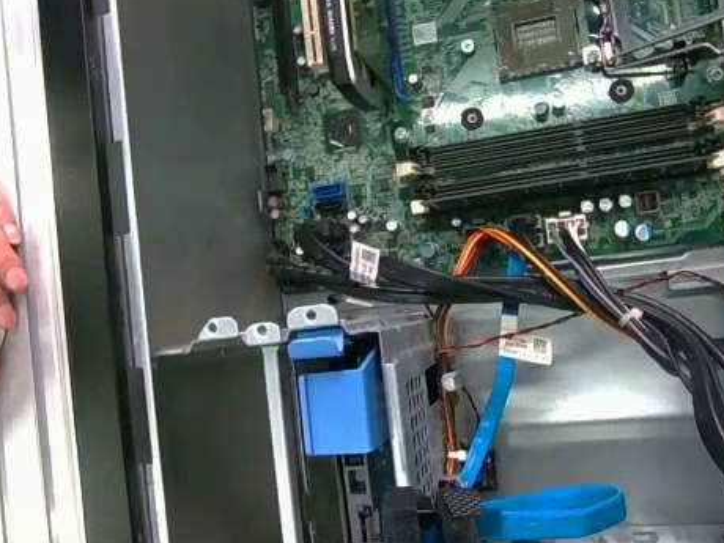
What's the distance from my viewpoint to point [244, 210]? -> 33.3 cm, roughly.
Is point [295, 312] nearer the camera than point [619, 33], or is it the reverse? -> Point [295, 312] is the nearer one.
Find the distance between point [625, 214] and the camera. -> It's about 30.1 cm away.
what depth is point [288, 88] at -> Its depth is about 35.7 cm.
Need the closer of point [336, 153] and point [340, 345] to the camera. -> It's point [340, 345].
how far is point [340, 345] from point [619, 33] in real life -> Best guess: 22.0 cm.
Compute the norm of the vector from point [625, 214] to point [295, 312]. -> Approximately 18.5 cm.
